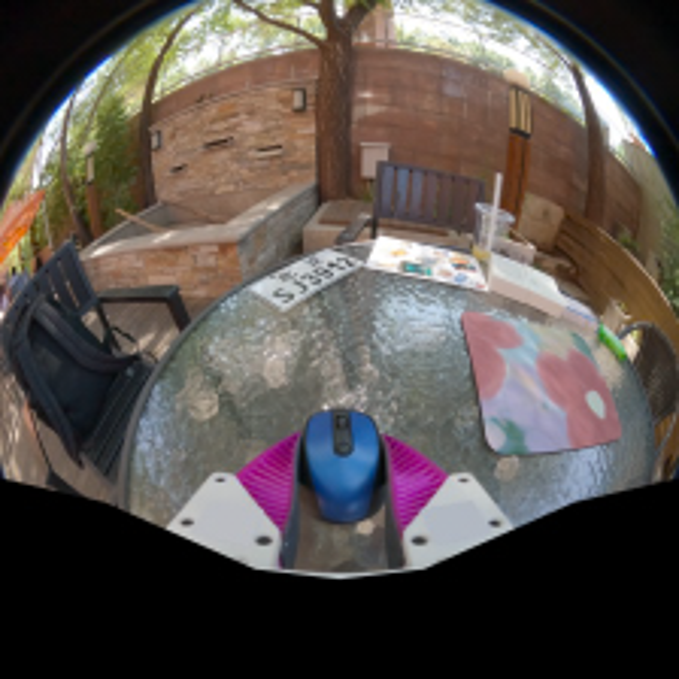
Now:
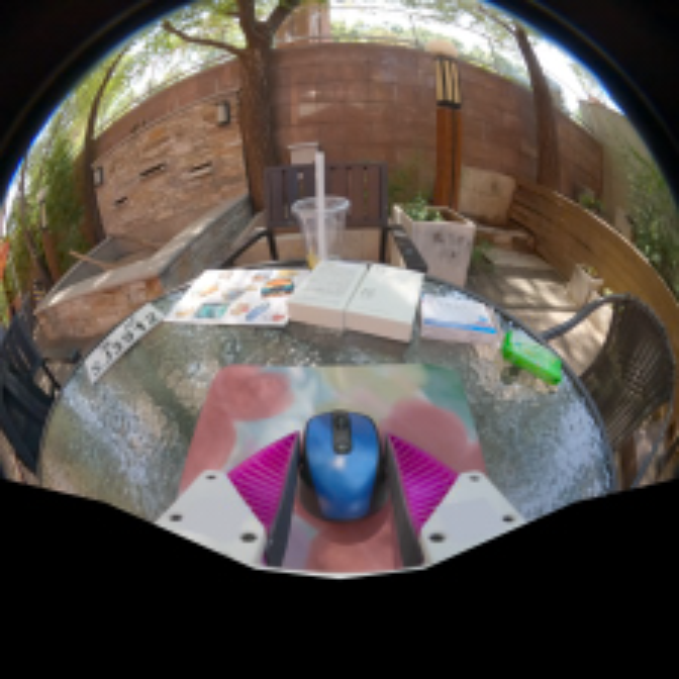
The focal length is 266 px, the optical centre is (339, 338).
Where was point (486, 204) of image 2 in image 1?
[536, 229]
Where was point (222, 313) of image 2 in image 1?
[430, 272]
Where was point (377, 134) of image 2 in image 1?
[445, 147]
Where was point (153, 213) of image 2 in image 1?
[212, 186]
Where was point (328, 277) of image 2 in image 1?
[505, 265]
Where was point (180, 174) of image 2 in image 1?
[247, 151]
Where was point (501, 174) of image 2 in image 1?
[553, 203]
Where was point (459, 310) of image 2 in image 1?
[576, 305]
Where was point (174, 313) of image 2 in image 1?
[372, 263]
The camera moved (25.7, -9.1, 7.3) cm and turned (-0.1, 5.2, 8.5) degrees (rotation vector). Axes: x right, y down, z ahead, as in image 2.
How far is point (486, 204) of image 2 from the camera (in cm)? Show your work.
In image 1: (536, 229)
Lens distortion: too large to triangulate
Depth ≈ 262.6 cm
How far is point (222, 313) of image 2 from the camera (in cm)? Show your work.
In image 1: (430, 272)
Lens distortion: too large to triangulate
Depth ≈ 34.5 cm
